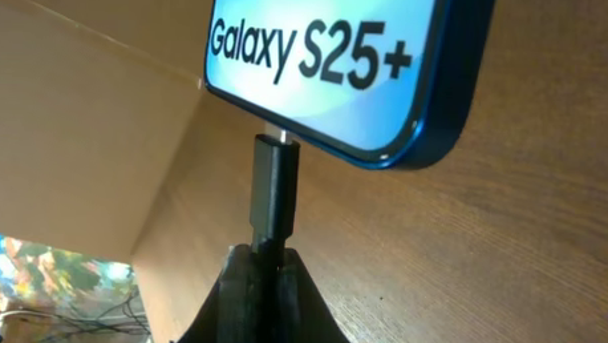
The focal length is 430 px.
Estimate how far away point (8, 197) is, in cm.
75.3
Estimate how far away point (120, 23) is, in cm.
76.3
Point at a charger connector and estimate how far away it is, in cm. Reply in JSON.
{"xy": [274, 190], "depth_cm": 8.9}
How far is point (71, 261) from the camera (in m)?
2.077
